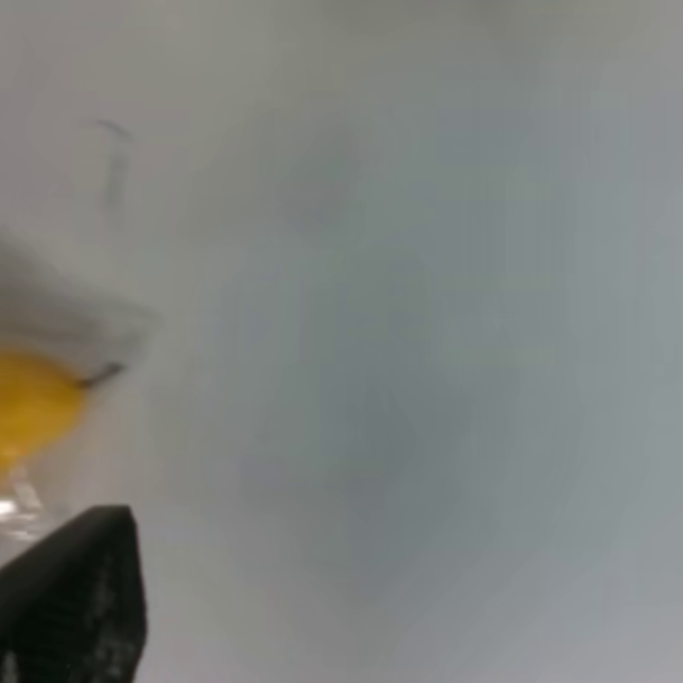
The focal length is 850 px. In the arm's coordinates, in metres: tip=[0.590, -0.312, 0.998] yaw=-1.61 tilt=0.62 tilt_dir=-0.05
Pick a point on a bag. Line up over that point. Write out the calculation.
Bag: at (32, 413)
Where the gripper would land: (439, 550)
Offset right in the image ≈ -0.168 m
Offset up in the image ≈ 0.058 m
Image right, in the arm's axes = (cos(yaw), sin(yaw)) = (cos(-1.61), sin(-1.61)) = (-0.039, -0.999)
Image up, in the arm's axes = (-sin(yaw), cos(yaw)) = (0.999, -0.039)
Move = offset right × image right + offset up × image up = -0.168 × (-0.039, -0.999) + 0.058 × (0.999, -0.039) = (0.064, 0.166) m
New position = tip + move = (0.590, -0.312) + (0.064, 0.166) = (0.654, -0.146) m
Length of the move = √(0.064² + 0.166²) = 0.178 m
Already lined up (within 0.02 m)? 0.178 ≥ 0.02, so no
